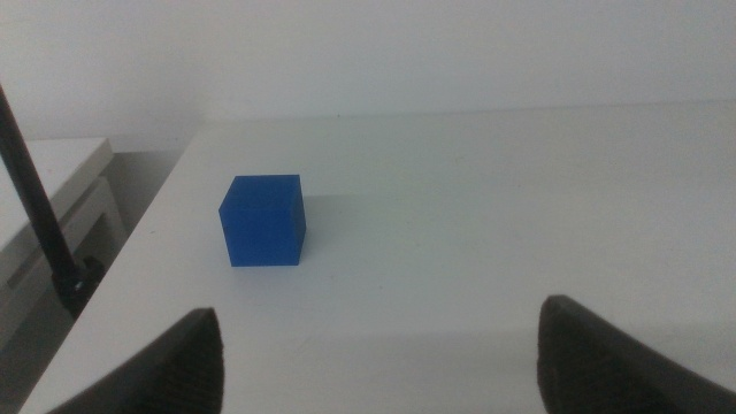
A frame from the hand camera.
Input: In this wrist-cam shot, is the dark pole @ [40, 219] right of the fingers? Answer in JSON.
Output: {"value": false}
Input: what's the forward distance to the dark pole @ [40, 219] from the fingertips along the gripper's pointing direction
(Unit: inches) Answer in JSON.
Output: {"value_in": 10.9}
